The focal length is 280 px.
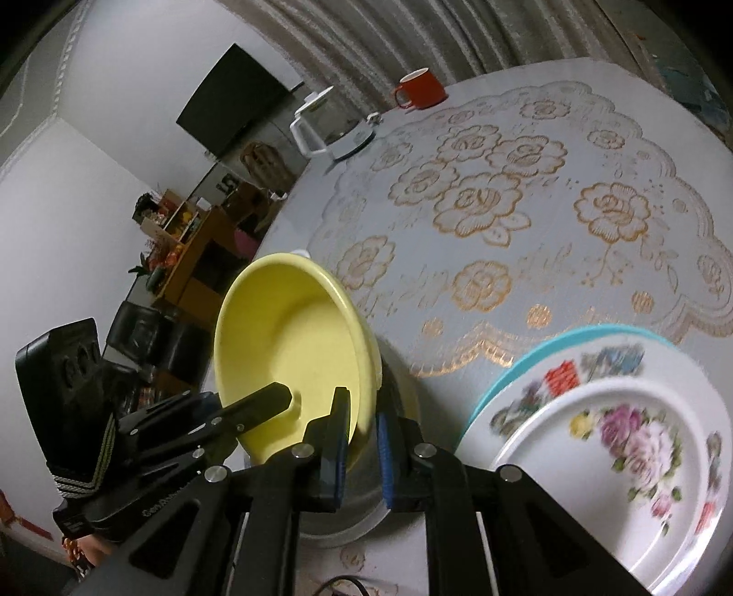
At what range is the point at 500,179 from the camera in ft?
0.912

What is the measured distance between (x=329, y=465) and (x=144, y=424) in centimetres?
15.6

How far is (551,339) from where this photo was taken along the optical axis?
6.30 inches

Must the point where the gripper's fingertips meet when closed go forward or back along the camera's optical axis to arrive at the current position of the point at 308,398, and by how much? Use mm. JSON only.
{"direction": "forward", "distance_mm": 30}

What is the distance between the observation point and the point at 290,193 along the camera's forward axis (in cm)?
70.4

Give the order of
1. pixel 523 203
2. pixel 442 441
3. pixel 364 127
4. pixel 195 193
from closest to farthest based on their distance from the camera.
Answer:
pixel 442 441, pixel 523 203, pixel 364 127, pixel 195 193

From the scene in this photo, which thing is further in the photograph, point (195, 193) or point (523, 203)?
point (195, 193)

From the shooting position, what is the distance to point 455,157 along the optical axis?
35.1cm

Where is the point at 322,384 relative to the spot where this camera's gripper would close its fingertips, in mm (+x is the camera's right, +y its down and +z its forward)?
(-22, -1, 24)

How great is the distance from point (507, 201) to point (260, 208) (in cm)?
254.9

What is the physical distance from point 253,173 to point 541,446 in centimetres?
262.1

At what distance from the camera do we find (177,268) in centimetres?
228.7

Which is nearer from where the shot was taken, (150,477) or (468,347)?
(150,477)

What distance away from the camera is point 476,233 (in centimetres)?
26.5

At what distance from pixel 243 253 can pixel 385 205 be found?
2685 millimetres

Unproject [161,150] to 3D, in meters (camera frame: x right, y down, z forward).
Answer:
(-2.057, -1.760, 1.969)

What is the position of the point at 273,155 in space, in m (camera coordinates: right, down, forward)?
(-0.716, -1.370, 1.968)

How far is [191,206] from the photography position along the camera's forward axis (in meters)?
2.642

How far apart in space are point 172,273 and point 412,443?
286.3 cm

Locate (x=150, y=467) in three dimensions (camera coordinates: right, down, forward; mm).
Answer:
(-106, 74, 98)

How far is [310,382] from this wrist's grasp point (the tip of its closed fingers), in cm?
4.3

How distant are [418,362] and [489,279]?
98 millimetres

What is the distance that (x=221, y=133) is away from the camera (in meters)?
1.781

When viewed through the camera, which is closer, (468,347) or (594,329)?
(594,329)

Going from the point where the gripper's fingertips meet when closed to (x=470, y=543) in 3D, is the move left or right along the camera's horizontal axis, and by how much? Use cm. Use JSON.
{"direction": "right", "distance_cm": 2.2}

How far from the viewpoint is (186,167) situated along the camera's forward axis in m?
2.181

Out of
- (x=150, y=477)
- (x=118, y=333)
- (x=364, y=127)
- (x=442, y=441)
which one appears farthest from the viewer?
(x=118, y=333)
